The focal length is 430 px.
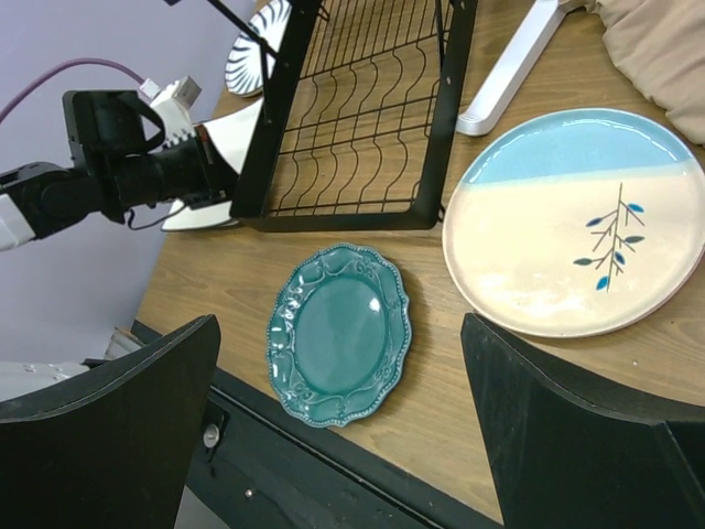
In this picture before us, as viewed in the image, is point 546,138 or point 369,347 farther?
point 369,347

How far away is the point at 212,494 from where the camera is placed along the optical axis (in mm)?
547

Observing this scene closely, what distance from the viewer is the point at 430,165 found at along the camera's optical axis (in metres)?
0.430

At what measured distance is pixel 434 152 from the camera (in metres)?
0.435

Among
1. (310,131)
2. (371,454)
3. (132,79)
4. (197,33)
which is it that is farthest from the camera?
(197,33)

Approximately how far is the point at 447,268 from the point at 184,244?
0.513 metres

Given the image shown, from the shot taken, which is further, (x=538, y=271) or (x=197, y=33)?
(x=197, y=33)

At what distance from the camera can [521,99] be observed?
0.449 metres

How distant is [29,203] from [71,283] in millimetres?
402

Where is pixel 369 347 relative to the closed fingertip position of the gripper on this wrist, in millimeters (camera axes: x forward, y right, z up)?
(317, 21, -67)

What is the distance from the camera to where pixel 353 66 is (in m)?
0.603

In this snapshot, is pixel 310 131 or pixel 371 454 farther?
pixel 310 131

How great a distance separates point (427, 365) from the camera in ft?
1.398

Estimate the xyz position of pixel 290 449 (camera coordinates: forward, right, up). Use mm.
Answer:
(500, -76, -211)

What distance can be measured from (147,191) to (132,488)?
460 millimetres

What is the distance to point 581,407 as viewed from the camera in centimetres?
7.0

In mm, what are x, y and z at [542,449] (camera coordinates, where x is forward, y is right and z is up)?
(85, 37, -36)

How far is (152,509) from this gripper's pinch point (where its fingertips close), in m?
0.074

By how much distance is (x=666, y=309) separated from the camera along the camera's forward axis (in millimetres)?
323

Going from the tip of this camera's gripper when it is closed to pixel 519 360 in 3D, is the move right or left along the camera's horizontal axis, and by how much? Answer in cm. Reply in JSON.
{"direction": "right", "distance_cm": 4.3}

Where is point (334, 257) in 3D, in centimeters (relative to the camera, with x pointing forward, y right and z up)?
(51.3, -2.5, 1.1)

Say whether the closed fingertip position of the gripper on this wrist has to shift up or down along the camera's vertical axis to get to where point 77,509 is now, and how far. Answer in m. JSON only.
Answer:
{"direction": "down", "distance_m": 0.023}

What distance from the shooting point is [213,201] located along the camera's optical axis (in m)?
0.556

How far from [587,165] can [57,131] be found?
0.764 metres

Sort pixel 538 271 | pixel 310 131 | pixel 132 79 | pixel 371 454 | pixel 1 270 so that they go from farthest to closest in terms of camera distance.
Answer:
pixel 132 79
pixel 1 270
pixel 310 131
pixel 371 454
pixel 538 271

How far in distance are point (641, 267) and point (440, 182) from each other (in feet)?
0.649

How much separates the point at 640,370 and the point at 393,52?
0.462 meters
